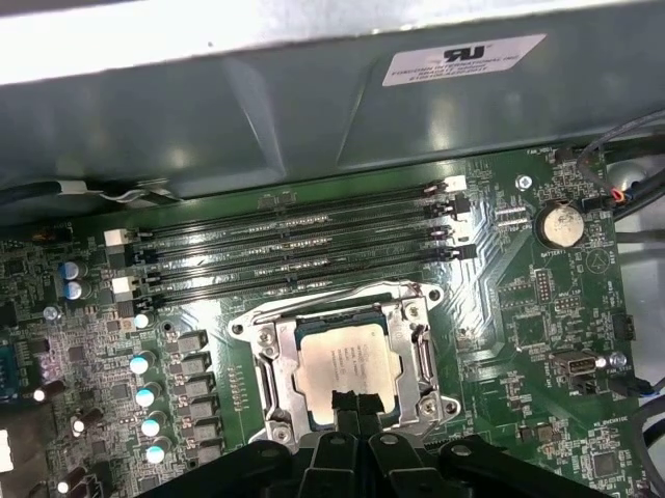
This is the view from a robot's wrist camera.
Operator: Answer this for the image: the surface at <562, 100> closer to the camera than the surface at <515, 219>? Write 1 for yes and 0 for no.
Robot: 1
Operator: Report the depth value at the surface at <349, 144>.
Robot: Roughly 0.142 m.
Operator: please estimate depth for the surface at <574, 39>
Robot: 0.082 m.
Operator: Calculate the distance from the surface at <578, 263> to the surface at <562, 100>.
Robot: My estimate is 0.106 m.
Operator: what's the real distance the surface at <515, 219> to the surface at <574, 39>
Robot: 0.129 m
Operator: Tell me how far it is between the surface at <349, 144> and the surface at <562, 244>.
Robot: It comes to 0.123 m.
